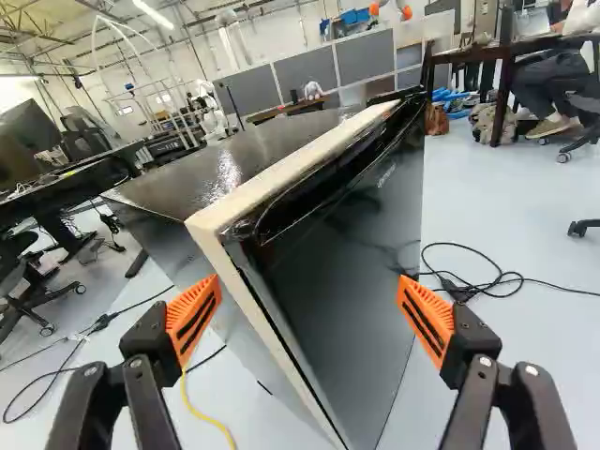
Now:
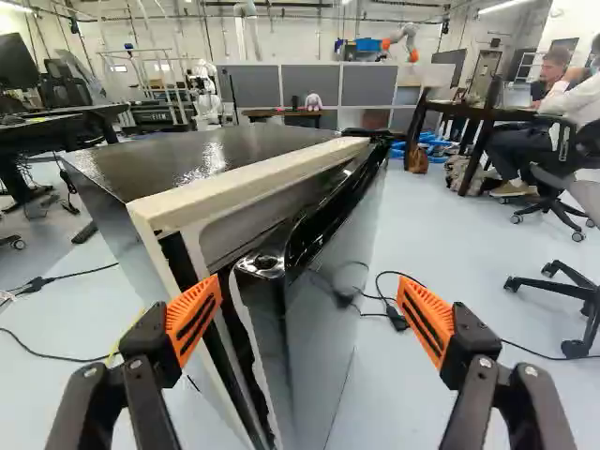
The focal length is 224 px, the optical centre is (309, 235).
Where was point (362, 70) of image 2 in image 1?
[356, 43]
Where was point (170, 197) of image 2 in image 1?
[224, 203]
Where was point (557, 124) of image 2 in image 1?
[588, 42]
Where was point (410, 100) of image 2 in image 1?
[412, 61]
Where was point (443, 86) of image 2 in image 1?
[445, 36]
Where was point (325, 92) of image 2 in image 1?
[322, 77]
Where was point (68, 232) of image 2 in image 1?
[120, 269]
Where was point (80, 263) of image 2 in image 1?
[137, 294]
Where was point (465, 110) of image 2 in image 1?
[478, 53]
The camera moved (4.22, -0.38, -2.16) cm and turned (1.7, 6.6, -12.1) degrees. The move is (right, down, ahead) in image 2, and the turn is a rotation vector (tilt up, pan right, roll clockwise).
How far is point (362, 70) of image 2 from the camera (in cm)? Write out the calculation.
Match in image 1: (356, 43)
Lens distortion: small
Without the rotation = (356, 43) rotated by (-1.7, -6.6, 12.1) degrees = (365, 70)
Disparity in x = 365 - 362 = 3 px, too small to triangulate
Estimated depth ≈ 314.8 cm
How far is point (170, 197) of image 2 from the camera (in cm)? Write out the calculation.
Match in image 1: (224, 203)
Lens distortion: small
Without the rotation = (224, 203) rotated by (-1.7, -6.6, 12.1) degrees = (202, 188)
Disparity in x = 202 - 170 = 32 px
Pixels from centre = 202 - 309 = -107 px
Depth = (focal length * move right - pixels from centre * move ahead) / disparity = (224 * 4.22 - (-107) * (-2.16)) / 32 = (945.28 - 231.12) / 32 = 714.16 / 32 = 22.3 cm
